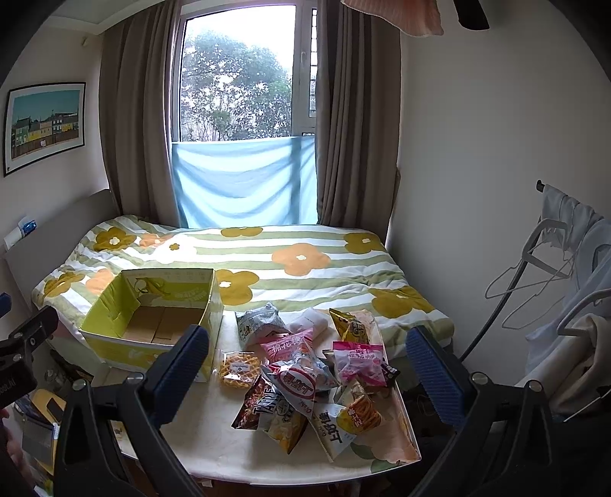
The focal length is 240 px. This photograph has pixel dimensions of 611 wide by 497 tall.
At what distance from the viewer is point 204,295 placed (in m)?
0.524

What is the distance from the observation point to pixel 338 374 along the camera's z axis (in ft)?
1.155

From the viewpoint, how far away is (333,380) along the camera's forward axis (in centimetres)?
34.8

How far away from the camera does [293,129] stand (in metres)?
1.366

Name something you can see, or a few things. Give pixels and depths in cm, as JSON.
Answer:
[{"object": "grey packet", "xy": [259, 321], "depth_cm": 45.1}]

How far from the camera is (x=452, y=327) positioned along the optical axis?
2.041ft

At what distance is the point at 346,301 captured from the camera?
0.779 meters

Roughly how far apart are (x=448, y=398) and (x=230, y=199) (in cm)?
160.5

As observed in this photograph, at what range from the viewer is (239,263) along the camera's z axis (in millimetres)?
1019

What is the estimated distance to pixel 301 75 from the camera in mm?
1178

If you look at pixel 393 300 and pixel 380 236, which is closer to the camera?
pixel 393 300

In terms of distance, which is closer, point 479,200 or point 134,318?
point 134,318

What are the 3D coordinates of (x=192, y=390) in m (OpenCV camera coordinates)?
(-0.213, 0.244, 0.351)

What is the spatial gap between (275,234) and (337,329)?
0.851 m

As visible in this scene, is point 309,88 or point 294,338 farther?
point 309,88

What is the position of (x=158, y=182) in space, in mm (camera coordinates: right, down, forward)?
(-994, -522, 1287)

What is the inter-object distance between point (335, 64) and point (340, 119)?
36.2 cm

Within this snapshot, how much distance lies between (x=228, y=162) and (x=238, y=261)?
2.531 ft
